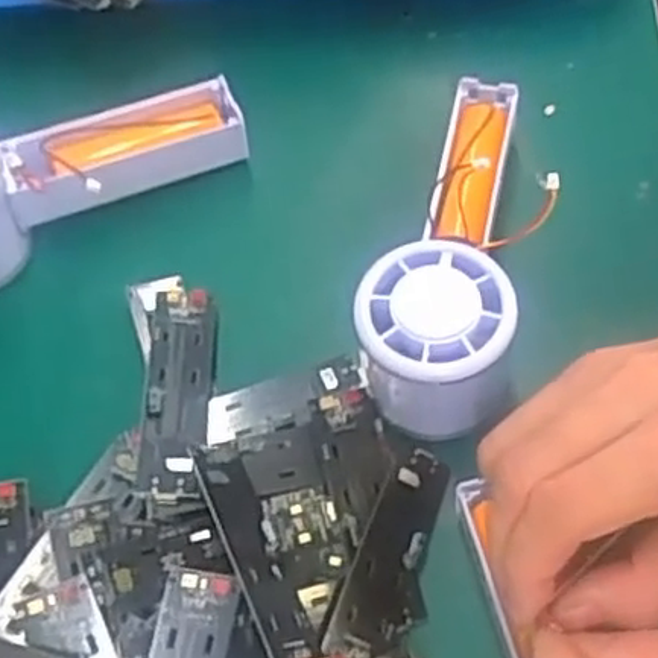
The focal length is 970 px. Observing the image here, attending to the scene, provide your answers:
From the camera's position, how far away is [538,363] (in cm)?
38.3

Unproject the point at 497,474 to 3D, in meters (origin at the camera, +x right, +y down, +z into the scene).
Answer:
(0.053, 0.046, 0.296)

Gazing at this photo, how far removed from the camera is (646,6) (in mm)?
458

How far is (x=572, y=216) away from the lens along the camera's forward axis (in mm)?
417

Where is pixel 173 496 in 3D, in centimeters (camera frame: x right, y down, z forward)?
(-5.4, 6.1, 35.8)

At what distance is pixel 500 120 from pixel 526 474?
183 mm

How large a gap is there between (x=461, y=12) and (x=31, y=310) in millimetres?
241

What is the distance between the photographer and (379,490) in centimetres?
36.6

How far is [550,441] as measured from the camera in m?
0.29

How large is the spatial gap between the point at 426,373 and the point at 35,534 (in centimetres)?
15.0

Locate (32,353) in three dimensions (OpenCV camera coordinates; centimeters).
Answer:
(-12.1, 1.1, 43.1)

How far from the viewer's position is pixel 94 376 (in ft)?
1.43

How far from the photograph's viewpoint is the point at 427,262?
1.153 ft

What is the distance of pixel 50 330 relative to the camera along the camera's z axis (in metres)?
0.44

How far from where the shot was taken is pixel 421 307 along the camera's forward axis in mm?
341
